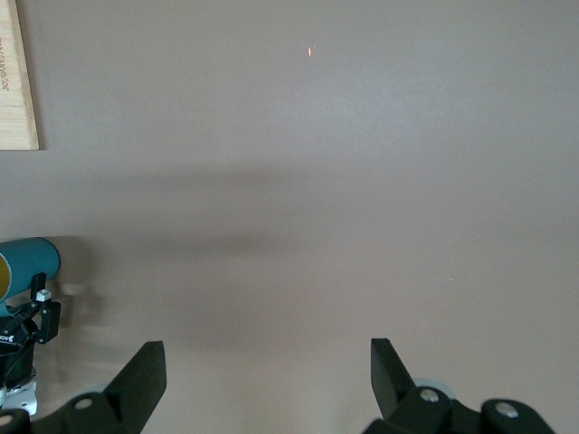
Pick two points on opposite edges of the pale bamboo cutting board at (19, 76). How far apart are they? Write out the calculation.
Physical size ≈ 17.5 cm
Edge pixels: (19, 25), (19, 149)
Apparent size = 149 − 25 = 124 px
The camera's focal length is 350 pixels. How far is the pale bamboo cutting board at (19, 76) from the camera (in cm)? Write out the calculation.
Distance = focal length × physical size ÷ apparent size = 350 × 17.5 ÷ 124 = 49.4 cm
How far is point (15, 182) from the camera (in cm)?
55.0
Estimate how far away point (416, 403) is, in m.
0.101
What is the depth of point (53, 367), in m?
0.622
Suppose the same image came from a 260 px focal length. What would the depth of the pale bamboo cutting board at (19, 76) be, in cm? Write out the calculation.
Distance = focal length × physical size ÷ apparent size = 260 × 17.5 ÷ 124 = 36.7 cm
